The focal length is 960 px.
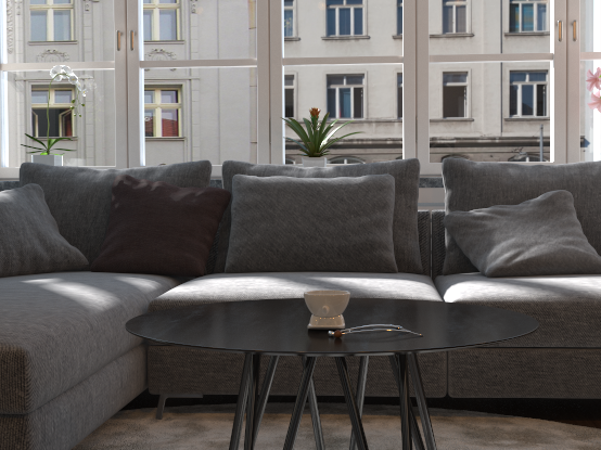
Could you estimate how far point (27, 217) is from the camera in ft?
12.2

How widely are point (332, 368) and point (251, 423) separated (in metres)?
1.13

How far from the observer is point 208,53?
60.9 meters

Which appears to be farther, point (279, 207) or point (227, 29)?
point (227, 29)

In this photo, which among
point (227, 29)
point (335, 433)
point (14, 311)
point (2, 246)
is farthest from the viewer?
point (227, 29)

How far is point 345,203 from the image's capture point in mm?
3720

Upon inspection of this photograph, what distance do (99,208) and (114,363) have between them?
1.24 m

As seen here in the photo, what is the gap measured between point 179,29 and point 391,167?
194 ft

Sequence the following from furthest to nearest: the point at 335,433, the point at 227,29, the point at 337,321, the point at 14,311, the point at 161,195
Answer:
1. the point at 227,29
2. the point at 161,195
3. the point at 335,433
4. the point at 14,311
5. the point at 337,321

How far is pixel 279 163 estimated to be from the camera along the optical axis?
4544 mm

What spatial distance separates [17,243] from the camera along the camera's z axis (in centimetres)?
359

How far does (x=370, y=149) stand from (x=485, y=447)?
57.1m

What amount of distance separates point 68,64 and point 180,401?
6.50 feet

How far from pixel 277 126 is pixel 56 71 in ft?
3.45

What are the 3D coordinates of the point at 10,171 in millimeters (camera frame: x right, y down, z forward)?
(-1410, -258, 4664)

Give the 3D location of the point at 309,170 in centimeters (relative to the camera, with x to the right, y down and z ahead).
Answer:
(4, -22, 398)

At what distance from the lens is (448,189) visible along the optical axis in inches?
153

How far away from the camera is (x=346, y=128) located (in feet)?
196

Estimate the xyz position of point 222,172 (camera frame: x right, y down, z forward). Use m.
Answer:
(-0.32, -0.22, 4.00)

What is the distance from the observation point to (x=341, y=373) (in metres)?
1.83

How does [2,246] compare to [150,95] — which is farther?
[150,95]

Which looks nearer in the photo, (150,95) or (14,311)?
(14,311)

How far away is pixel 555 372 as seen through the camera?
2.95 m
